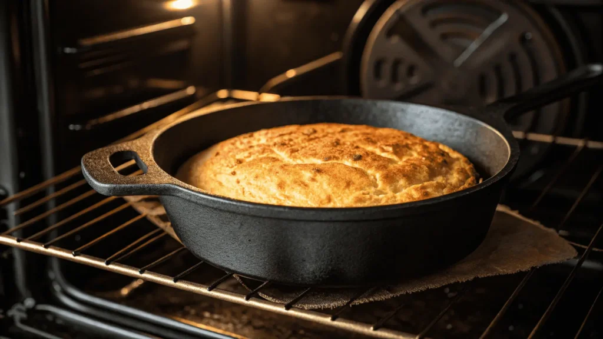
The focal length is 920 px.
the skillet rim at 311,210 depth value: 59.4 cm
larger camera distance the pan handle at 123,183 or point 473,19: point 473,19
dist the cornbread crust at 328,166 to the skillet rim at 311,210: 11.8 cm
